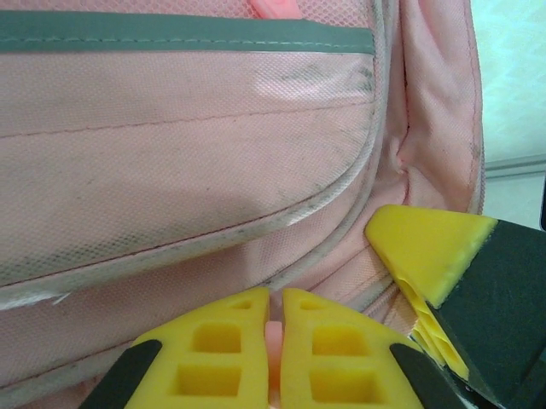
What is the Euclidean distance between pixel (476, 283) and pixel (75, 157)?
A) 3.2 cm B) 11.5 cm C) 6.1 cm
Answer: B)
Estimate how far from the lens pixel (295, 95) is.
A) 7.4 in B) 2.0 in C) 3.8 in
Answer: C)
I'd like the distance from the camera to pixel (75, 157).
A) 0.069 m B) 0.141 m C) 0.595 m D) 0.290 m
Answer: A)
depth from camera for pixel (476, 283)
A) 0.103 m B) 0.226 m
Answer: A)
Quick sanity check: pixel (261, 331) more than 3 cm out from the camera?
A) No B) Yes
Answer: B)
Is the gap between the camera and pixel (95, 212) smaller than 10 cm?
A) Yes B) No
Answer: A)
